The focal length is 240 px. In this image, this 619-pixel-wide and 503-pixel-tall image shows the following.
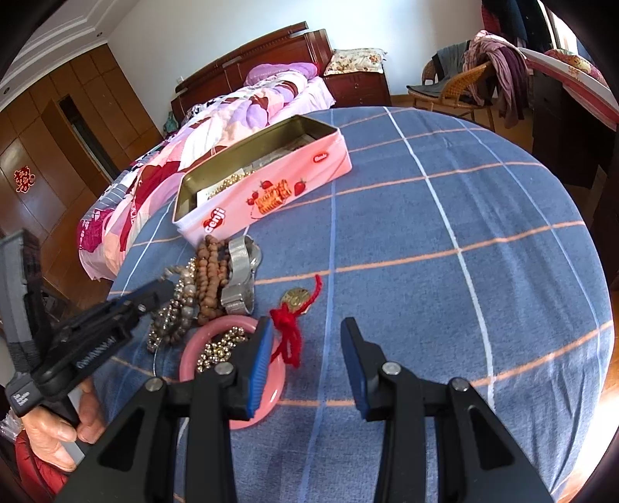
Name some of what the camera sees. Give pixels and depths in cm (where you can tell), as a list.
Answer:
- silver watch (242,274): 18.3 cm
- red-corded pendant (295,300): 16.3 cm
- pink biscuit tin (271,181): 21.9 cm
- pink bangle (193,348)

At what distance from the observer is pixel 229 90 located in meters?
1.940

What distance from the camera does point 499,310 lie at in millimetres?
99

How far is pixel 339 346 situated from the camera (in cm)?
13.2

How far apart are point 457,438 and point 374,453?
0.200ft

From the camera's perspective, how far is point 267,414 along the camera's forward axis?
0.117 metres

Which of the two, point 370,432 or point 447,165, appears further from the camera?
point 447,165

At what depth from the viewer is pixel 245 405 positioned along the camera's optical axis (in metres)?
0.063

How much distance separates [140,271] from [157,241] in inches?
2.17

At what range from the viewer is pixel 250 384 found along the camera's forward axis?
0.071m

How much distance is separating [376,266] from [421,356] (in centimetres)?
7.0

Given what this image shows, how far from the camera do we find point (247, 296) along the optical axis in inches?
6.57

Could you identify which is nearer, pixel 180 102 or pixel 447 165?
pixel 447 165

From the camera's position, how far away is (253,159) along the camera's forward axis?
338 mm

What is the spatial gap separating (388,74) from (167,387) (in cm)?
259.5

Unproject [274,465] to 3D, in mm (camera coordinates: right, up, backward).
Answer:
(-15, -108, -92)

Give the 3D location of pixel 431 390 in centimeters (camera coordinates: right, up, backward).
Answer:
(4.5, -4.4, -6.5)

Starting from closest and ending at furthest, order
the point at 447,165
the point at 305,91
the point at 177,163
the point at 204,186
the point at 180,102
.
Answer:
the point at 447,165 < the point at 204,186 < the point at 177,163 < the point at 305,91 < the point at 180,102
